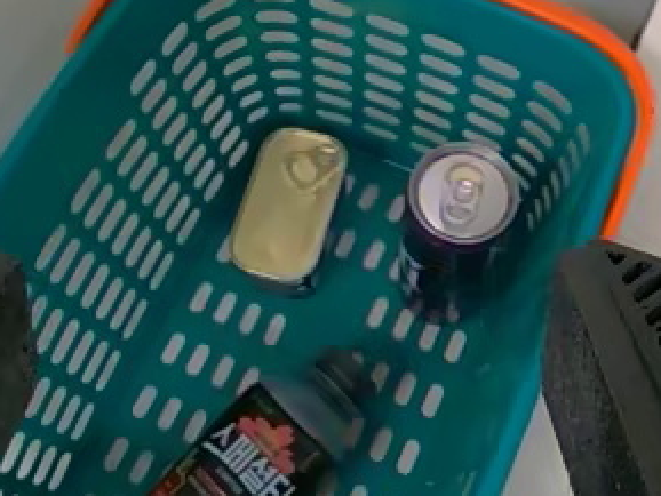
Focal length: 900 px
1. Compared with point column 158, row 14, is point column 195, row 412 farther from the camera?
yes
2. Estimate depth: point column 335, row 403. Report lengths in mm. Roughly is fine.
around 517 millimeters
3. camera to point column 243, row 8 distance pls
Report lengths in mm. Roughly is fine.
around 512 millimeters
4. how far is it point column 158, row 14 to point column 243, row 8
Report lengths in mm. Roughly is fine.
around 66 millimeters
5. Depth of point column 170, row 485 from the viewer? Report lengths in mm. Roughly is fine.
around 490 millimeters
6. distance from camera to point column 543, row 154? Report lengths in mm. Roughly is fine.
around 510 millimeters
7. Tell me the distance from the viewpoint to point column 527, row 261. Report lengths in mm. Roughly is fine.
around 486 millimeters
